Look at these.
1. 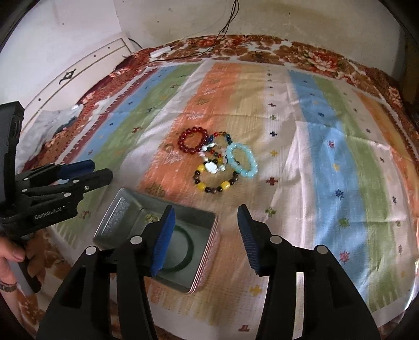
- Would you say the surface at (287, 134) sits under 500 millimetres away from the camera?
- Yes.
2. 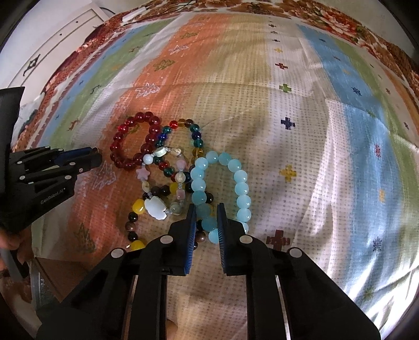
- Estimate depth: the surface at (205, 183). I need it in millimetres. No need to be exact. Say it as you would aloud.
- One hundred forty millimetres.
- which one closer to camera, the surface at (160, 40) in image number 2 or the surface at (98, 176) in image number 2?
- The surface at (98, 176) in image number 2.
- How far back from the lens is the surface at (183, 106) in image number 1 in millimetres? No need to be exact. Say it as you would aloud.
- Four hundred sixteen millimetres.
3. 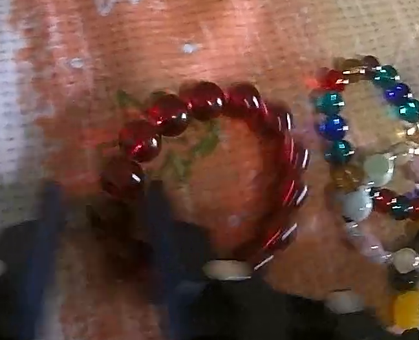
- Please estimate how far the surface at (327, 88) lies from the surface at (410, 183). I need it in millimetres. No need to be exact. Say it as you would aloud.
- Fifty-one millimetres.
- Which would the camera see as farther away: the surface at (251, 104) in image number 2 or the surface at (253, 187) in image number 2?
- The surface at (251, 104) in image number 2.
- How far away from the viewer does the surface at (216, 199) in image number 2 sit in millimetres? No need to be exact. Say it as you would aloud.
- One hundred thirty-four millimetres.
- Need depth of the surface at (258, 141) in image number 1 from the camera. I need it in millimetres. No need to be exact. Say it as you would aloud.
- Three hundred seven millimetres.
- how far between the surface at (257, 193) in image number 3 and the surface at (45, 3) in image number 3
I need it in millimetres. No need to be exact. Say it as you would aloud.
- One hundred one millimetres.
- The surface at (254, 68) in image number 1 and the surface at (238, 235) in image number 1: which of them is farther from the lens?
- The surface at (254, 68) in image number 1.
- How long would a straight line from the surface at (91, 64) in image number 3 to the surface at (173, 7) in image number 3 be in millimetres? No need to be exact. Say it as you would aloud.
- Thirty-nine millimetres.
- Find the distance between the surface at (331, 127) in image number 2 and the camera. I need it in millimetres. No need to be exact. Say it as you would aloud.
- One hundred thirty-eight millimetres.
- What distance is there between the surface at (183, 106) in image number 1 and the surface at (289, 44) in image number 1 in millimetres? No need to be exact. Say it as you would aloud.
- Seven hundred seventy millimetres.
